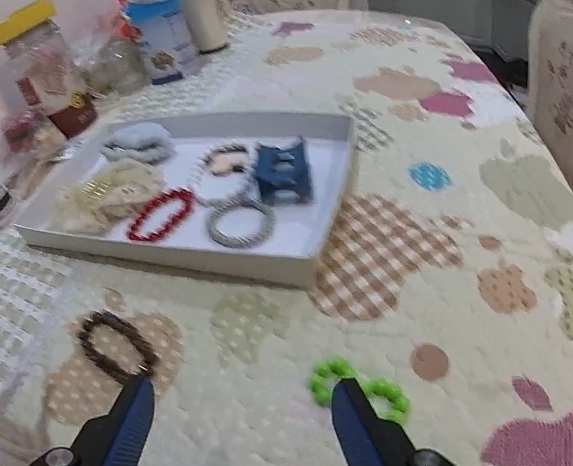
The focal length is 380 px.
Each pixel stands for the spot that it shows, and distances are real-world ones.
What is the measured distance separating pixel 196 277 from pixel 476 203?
0.26m

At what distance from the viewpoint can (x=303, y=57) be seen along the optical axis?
0.64 metres

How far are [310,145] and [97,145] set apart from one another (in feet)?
0.95

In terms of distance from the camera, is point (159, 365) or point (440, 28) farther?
point (440, 28)

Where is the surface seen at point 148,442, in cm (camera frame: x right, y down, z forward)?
(-8.5, 13.0, 19.9)

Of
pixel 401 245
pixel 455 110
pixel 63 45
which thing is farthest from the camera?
pixel 63 45

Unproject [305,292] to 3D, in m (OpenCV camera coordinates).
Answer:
(0.014, 0.042, 0.271)

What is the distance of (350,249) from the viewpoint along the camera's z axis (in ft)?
0.97

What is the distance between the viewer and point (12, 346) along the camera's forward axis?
263 millimetres

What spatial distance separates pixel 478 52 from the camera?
2774 millimetres

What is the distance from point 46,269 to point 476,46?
3.60m

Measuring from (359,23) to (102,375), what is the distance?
0.89 m

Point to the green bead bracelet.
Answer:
[386,390]

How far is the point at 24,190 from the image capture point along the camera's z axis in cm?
45.2

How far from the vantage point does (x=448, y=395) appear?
0.662 ft

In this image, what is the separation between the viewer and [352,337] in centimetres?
24.0

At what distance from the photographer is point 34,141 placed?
18.45 inches

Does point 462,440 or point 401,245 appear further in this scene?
point 401,245
